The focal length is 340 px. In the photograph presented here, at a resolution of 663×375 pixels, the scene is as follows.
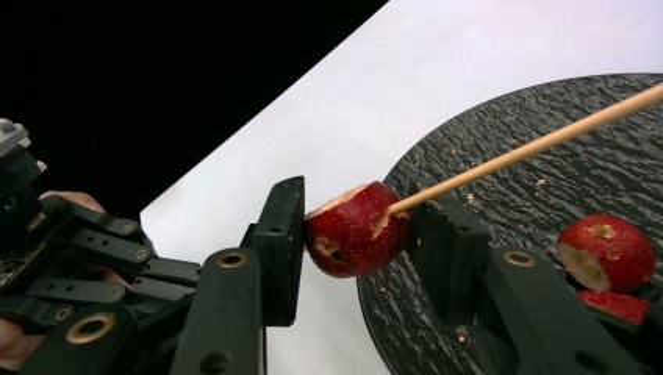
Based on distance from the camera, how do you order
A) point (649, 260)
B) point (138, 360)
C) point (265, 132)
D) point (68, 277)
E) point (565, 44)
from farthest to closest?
point (265, 132) → point (565, 44) → point (68, 277) → point (649, 260) → point (138, 360)

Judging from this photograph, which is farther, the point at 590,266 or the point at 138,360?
the point at 590,266

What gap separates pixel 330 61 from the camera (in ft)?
1.646

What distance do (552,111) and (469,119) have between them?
4.8 centimetres

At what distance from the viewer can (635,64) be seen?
21.9cm

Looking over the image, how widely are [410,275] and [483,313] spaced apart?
0.123m

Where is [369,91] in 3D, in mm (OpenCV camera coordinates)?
(43, -107, 379)

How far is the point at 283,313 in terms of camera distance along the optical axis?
0.076 m

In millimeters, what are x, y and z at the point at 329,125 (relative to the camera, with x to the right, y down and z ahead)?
(-2, -68, 375)

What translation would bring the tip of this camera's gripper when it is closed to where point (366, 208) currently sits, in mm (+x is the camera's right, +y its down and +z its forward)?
(0, -1, -24)

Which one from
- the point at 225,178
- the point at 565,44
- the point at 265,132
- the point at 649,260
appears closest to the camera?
the point at 649,260

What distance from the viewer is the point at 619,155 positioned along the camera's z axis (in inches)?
6.78

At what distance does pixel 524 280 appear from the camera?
2.42 inches

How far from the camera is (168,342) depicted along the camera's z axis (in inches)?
2.41

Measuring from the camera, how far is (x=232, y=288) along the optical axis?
0.060 meters

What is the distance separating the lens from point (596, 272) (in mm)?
131

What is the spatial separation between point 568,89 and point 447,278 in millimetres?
192

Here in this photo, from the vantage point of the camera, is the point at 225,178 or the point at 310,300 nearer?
the point at 310,300

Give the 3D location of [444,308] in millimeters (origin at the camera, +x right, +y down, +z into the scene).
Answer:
(26, 28, 77)

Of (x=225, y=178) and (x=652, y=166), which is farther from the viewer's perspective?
(x=225, y=178)

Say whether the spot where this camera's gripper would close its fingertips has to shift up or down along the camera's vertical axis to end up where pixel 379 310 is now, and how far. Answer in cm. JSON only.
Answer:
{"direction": "down", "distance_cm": 5.8}

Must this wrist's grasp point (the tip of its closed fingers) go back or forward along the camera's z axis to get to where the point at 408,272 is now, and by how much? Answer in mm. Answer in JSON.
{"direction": "forward", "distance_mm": 77}

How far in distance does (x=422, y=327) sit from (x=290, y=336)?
0.095 m

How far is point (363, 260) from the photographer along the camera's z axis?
0.087 meters

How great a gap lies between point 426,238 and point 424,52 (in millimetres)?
338

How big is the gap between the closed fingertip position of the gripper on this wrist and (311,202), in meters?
0.191

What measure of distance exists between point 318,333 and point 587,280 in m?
0.145
